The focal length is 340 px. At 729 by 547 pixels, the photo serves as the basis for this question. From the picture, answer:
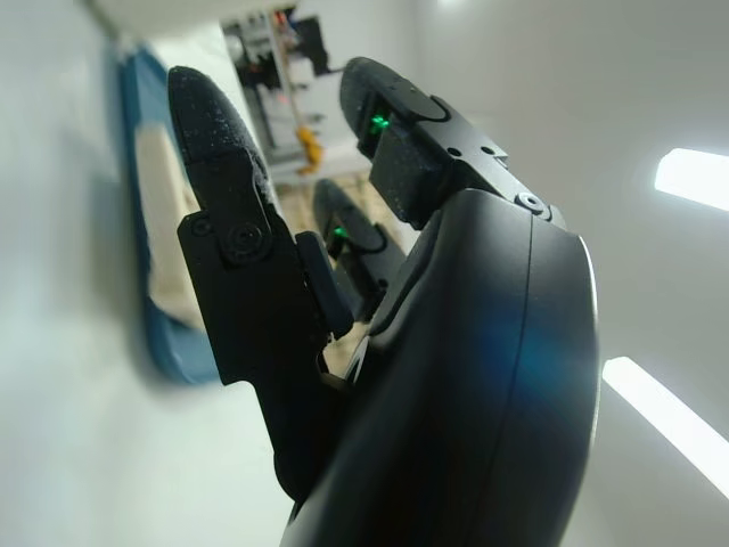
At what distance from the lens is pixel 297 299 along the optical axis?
0.074 metres

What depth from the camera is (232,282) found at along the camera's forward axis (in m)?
0.074

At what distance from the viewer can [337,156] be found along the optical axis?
4.159 m

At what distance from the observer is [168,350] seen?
0.715 feet

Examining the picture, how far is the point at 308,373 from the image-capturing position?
7.1 cm

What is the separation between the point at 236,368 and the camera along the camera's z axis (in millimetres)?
72

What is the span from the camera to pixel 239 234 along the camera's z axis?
0.248ft

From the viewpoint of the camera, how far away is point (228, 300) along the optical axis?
0.242 ft

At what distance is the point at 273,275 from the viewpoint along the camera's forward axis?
7.5 centimetres
